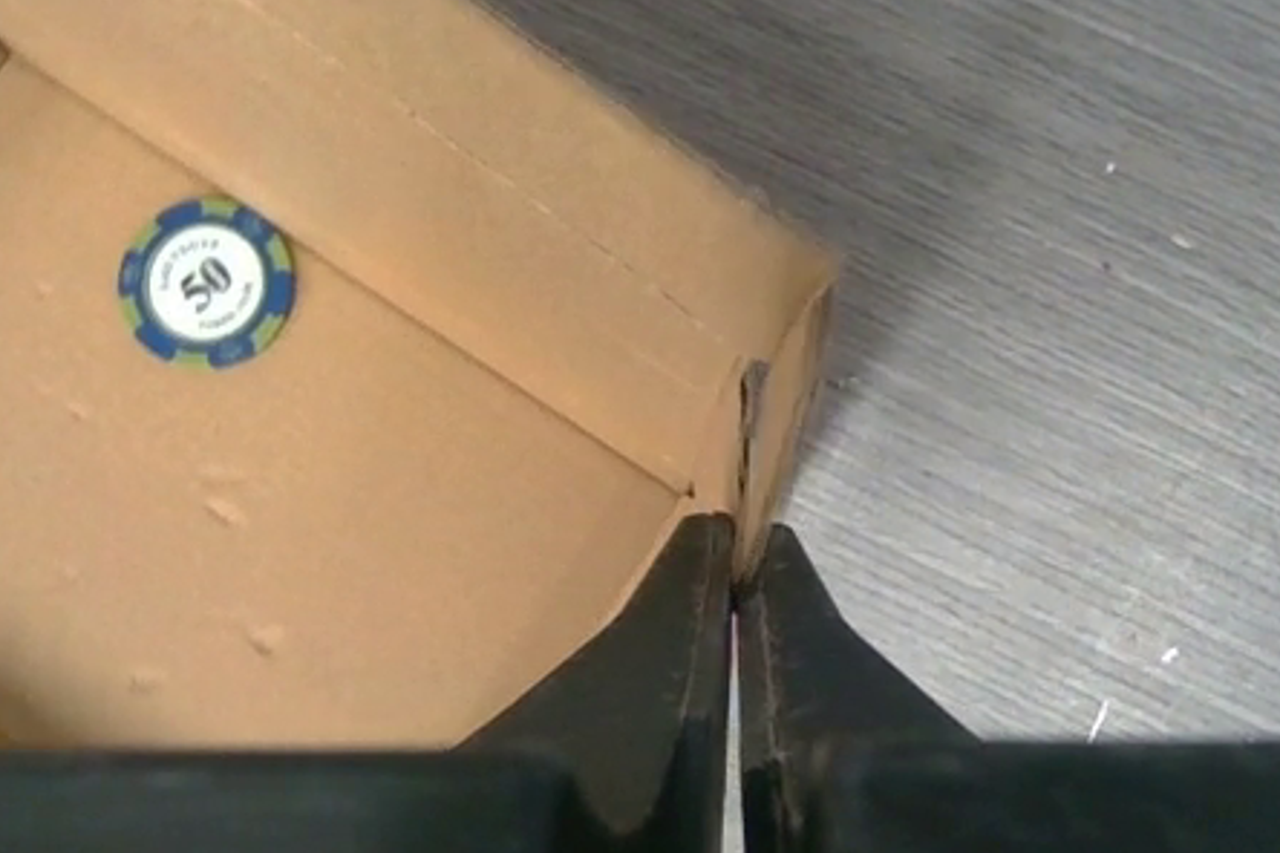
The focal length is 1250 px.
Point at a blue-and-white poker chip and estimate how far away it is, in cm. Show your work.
Pixel: (206, 278)
Endpoints: (136, 238), (278, 332)
Size in the image = sqrt((278 - 136)**2 + (332 - 238)**2) = 170 px
True size ~ 4.0 cm
Distance from the camera = focal length * true size / size in the image = 1250 * 4.0 / 170 = 29.4 cm
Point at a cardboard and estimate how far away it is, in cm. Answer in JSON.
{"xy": [36, 537], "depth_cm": 29.0}
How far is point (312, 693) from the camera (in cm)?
28.5
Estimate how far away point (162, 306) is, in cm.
29.0
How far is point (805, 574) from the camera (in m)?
0.12
